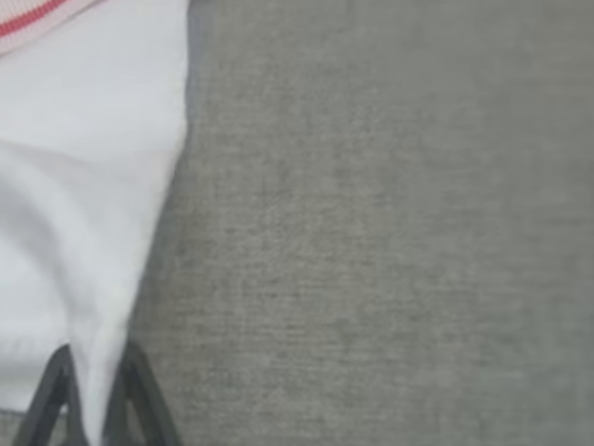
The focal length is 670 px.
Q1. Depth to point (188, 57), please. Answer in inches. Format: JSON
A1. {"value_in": 5.5}

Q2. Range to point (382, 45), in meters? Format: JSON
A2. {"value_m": 0.141}

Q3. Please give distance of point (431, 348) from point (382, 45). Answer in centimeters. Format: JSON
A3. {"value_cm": 6.2}

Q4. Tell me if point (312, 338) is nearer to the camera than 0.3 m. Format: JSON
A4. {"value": true}

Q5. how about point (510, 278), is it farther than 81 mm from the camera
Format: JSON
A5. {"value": true}

